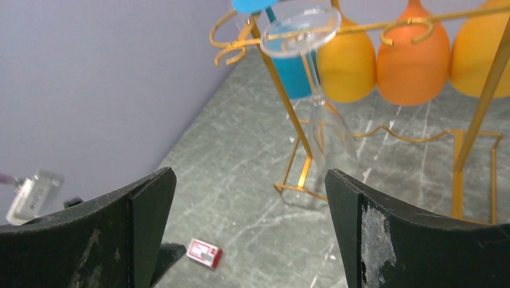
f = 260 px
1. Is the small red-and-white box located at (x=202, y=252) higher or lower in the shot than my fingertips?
Lower.
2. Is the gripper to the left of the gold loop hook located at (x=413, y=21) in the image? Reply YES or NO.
YES.
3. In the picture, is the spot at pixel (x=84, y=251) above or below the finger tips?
Below.
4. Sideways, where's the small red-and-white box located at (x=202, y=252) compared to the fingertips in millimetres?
Left 106 millimetres.
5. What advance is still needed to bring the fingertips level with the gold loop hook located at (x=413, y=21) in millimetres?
106 millimetres.
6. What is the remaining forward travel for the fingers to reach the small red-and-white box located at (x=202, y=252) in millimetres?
82 millimetres.
